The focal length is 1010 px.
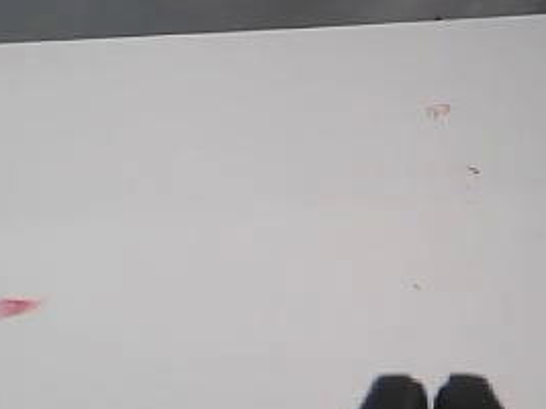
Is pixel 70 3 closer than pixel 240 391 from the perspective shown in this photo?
No

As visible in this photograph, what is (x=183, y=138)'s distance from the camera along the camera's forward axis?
0.565 m

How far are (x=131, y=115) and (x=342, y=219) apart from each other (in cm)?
16.9

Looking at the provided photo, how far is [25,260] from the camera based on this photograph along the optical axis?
481 mm

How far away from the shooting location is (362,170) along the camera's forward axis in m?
0.516

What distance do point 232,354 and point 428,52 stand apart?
11.46 inches

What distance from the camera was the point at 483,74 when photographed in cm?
59.2

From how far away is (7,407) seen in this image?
1.308 ft

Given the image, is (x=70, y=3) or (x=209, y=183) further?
(x=70, y=3)

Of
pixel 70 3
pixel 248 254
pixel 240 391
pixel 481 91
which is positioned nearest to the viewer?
pixel 240 391

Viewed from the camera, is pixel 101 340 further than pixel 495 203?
No

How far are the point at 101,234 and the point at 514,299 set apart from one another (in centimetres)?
19.8

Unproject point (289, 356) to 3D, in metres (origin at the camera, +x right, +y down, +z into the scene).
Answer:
(0.007, 0.061, 0.402)

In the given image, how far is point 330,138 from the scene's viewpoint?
0.548 metres

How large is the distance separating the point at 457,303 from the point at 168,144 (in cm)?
20.8

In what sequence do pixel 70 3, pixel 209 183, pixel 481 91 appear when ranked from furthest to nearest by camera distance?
pixel 70 3, pixel 481 91, pixel 209 183

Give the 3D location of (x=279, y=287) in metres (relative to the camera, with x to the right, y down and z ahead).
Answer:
(0.003, 0.036, 0.441)

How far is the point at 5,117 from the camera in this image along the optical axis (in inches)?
23.77

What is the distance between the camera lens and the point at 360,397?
1.241 ft

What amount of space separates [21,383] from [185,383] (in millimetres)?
64

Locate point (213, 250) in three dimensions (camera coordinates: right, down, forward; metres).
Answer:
(-0.027, 0.021, 0.470)

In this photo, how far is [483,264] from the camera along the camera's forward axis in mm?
437

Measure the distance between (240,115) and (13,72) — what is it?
16.1 centimetres
